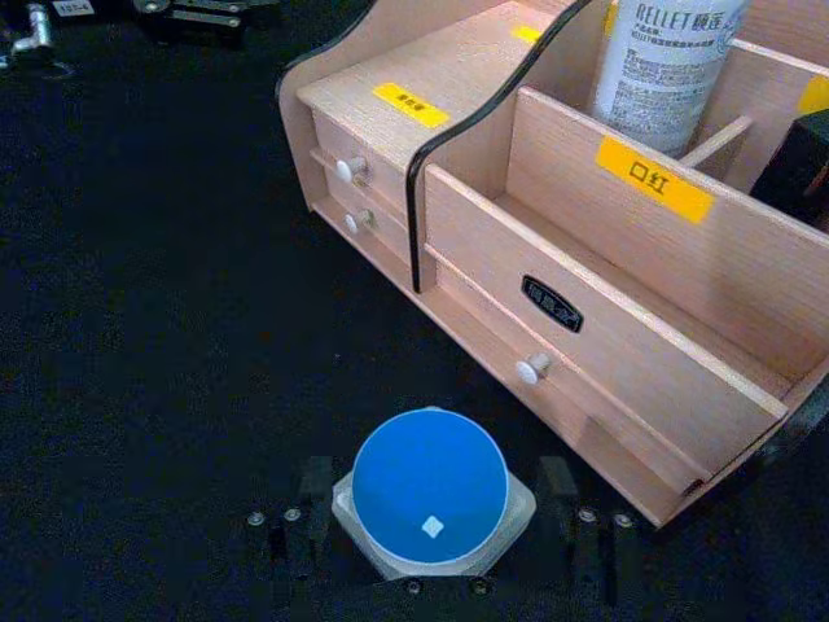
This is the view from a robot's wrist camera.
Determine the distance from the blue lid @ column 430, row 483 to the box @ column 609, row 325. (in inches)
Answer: 3.3 inches
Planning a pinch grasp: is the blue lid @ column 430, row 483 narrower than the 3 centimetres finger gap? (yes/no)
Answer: no
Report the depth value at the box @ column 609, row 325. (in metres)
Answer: 0.181 metres
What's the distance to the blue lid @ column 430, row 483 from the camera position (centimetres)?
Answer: 17.2 centimetres
